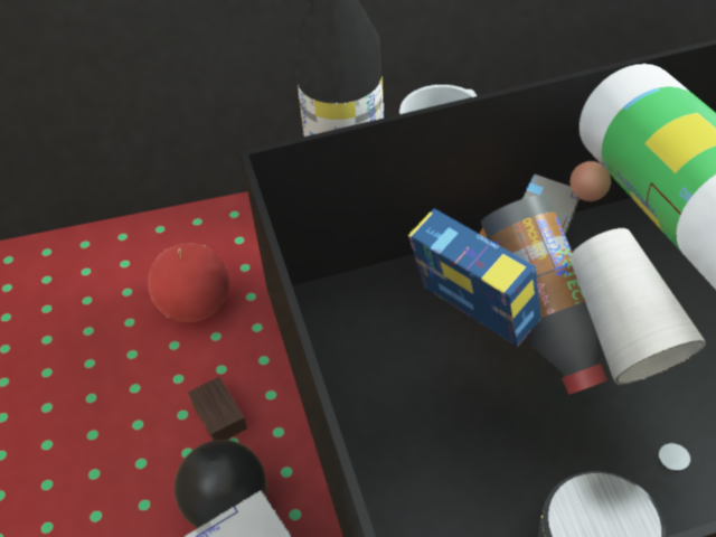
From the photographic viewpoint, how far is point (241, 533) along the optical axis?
618 mm

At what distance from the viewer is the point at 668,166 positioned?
0.658 m

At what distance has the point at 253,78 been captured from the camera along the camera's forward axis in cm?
99.8

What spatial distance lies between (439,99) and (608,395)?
322 mm

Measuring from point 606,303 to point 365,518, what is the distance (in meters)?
0.236

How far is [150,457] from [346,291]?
0.231 metres

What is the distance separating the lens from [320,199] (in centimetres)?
78.2

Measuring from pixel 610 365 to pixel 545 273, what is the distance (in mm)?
82

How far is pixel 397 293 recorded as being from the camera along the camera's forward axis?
837mm

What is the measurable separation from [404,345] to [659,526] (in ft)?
0.851

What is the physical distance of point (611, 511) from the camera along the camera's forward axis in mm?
646

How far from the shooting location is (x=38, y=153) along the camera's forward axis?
1004mm

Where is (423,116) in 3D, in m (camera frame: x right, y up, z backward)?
(0.054, 0.125, -0.749)

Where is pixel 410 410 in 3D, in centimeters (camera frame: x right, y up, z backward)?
(4.3, -11.7, -75.2)

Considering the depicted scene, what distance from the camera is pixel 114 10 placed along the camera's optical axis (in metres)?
0.902

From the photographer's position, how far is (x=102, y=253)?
896 mm

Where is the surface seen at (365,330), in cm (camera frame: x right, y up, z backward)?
(0.6, -5.5, -81.0)

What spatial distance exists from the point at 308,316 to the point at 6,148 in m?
0.415
